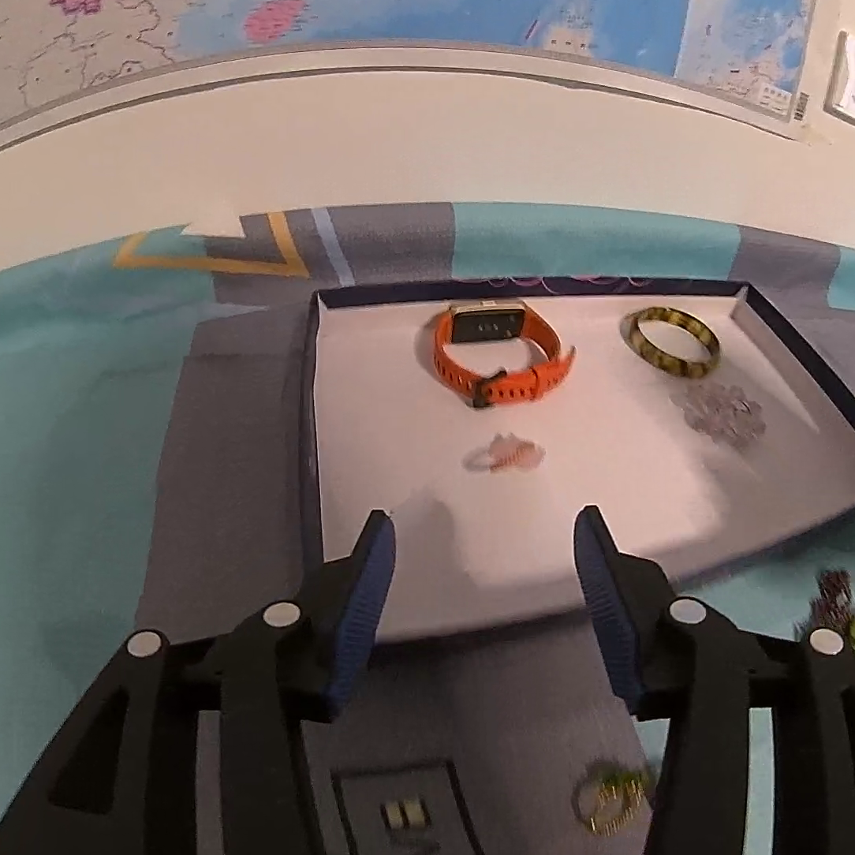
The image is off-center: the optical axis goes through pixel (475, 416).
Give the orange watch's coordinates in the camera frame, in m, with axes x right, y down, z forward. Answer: 0.004, -0.041, 0.259
